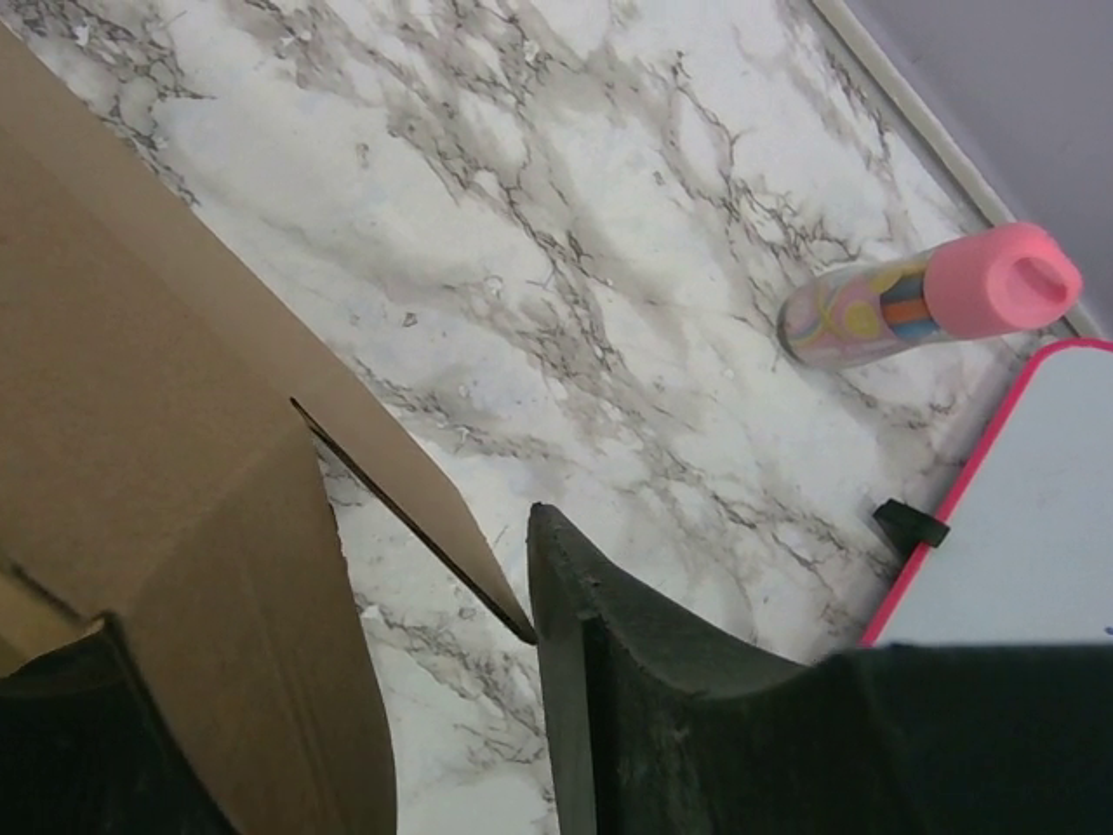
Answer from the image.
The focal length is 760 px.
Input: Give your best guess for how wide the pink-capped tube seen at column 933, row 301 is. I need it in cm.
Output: 3.8
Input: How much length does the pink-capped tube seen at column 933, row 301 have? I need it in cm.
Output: 13.0
